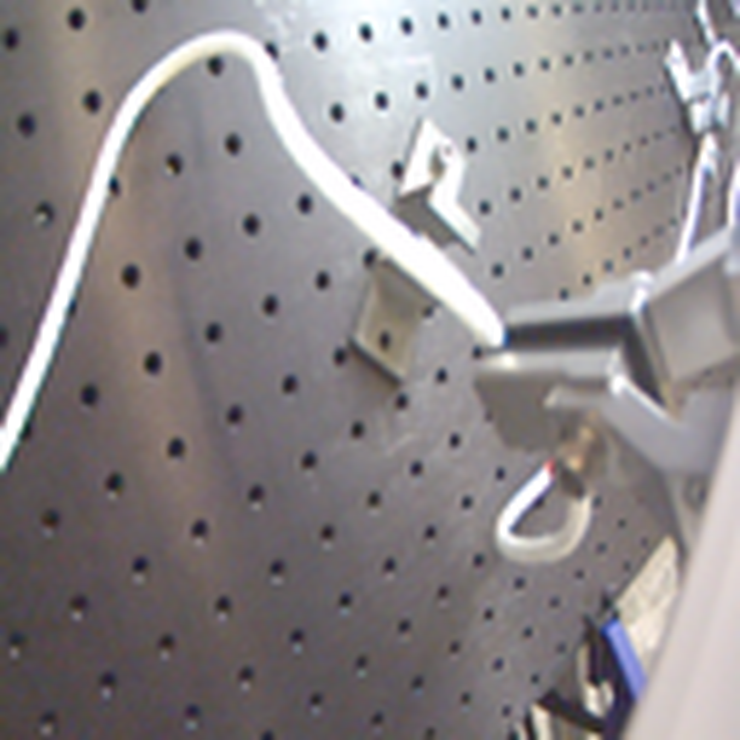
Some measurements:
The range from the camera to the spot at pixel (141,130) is 0.198 meters.
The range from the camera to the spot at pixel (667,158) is 0.406 meters.
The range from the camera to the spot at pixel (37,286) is 0.179 meters.
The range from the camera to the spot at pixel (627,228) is 0.370 meters.
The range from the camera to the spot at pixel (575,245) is 0.336 meters.
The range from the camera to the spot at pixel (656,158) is 0.395 meters.
